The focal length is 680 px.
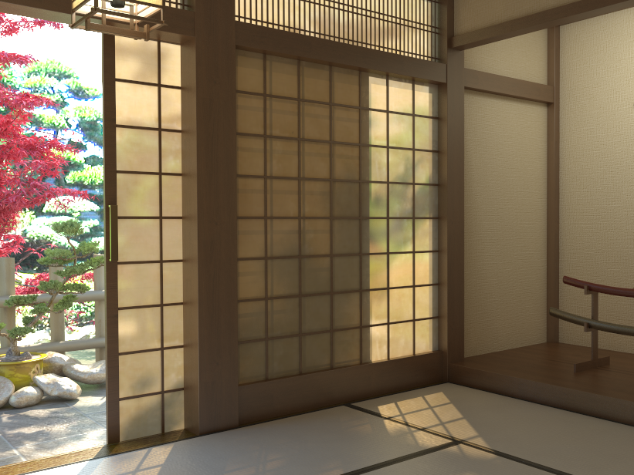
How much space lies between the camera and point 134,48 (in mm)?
3823

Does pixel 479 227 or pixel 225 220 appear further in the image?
pixel 479 227

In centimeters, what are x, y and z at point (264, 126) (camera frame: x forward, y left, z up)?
(420, 32, 68)

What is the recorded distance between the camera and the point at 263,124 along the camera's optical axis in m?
4.20

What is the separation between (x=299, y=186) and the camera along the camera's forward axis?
172 inches

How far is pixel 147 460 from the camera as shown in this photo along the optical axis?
11.3 feet

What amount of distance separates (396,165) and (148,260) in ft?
6.30

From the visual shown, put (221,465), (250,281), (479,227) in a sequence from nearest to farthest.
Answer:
(221,465)
(250,281)
(479,227)

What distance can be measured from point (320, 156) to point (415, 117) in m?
0.94

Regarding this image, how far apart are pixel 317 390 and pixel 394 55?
2328 mm

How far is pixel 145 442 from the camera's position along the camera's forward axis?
376cm

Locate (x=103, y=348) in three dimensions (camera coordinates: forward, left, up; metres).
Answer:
(6.35, 1.96, -1.02)

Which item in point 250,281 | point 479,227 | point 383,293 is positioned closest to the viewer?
point 250,281

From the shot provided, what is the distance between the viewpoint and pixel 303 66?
14.3 feet

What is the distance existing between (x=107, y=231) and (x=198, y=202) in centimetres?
51

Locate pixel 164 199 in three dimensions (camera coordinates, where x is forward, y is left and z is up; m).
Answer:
(3.94, 0.87, 0.22)

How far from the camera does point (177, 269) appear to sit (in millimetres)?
3989

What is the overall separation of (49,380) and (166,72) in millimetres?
2538

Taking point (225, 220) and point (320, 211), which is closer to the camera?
point (225, 220)

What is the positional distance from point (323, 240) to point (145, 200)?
3.93ft

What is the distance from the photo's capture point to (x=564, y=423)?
13.0 feet

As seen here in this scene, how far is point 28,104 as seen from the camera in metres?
6.36

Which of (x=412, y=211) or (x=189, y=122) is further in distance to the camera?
(x=412, y=211)
